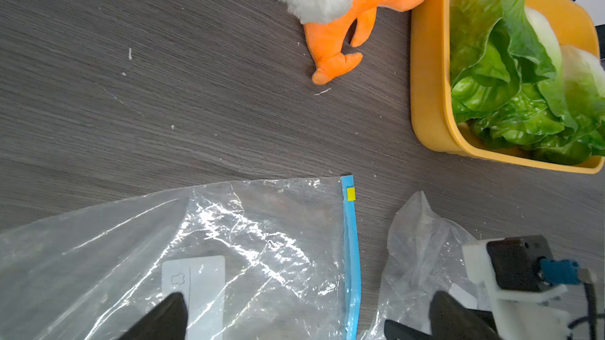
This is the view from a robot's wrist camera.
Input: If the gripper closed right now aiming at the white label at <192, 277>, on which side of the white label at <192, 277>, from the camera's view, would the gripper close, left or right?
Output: right
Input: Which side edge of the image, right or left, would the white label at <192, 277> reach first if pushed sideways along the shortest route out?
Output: left
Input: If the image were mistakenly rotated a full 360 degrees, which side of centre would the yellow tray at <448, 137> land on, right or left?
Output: right
